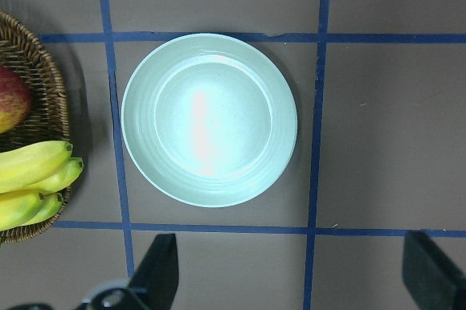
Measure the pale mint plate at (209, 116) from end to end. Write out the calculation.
True size ≈ 19.6 cm
Endpoints: (121, 120), (296, 120)
Apparent size = 296 − 121 = 175 px
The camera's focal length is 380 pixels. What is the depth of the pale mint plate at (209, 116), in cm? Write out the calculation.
Depth = focal length × true size ÷ apparent size = 380 × 19.6 ÷ 175 = 42.6 cm
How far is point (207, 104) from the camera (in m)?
0.43
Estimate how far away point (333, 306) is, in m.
0.51
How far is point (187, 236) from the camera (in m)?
0.49
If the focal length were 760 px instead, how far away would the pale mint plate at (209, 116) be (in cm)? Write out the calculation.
Depth = focal length × true size ÷ apparent size = 760 × 19.6 ÷ 175 = 85.1 cm
